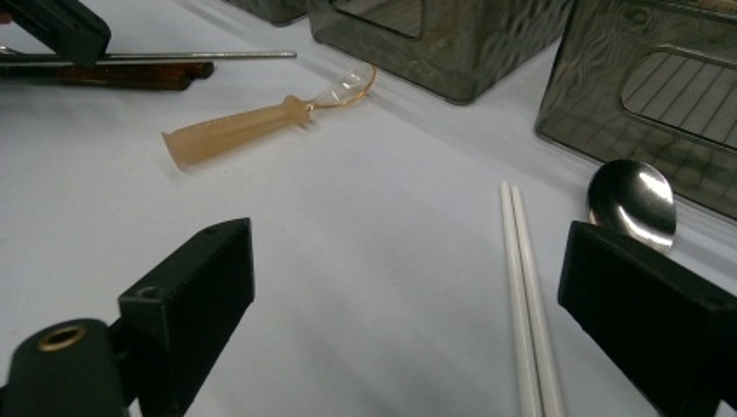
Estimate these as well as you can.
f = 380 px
Operator: How far does the shiny metal spoon @ (x=631, y=202) lie from the point of view of this shot? Use a full sentence.
Robot: The shiny metal spoon @ (x=631, y=202) sits 15.8 centimetres from the camera.
Operator: quick check: the point at (x=315, y=377) or the point at (x=54, y=152) closer to cam? Use a full sentence.
Robot: Of the point at (x=315, y=377) and the point at (x=54, y=152), the shallower in depth is the point at (x=315, y=377).
Operator: What's the depth to the point at (x=390, y=282)? Use a full sentence.
Robot: The camera is separated from the point at (x=390, y=282) by 15.5 centimetres.
